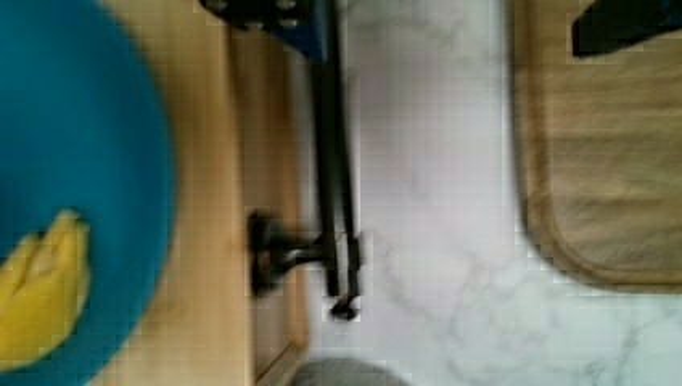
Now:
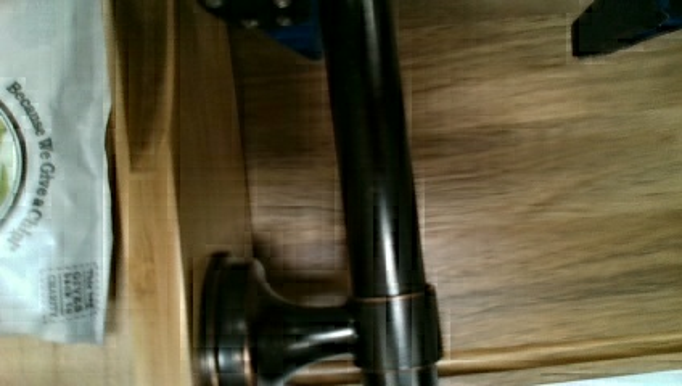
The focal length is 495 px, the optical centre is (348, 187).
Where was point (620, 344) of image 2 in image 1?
out of view
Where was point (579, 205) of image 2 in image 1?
out of view
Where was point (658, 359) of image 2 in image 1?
out of view
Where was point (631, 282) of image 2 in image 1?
out of view
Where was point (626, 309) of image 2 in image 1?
out of view
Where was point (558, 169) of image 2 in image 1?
out of view
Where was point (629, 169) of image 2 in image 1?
out of view
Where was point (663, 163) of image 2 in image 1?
out of view
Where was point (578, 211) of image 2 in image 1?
out of view
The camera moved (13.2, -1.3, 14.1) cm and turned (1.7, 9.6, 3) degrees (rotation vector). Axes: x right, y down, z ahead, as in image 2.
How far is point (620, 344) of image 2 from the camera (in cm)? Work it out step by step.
In image 1: out of view, so can't triangulate
Estimated depth: about 20.7 cm
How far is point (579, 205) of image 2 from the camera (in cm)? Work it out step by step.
In image 1: out of view, so can't triangulate
Estimated depth: about 21.0 cm
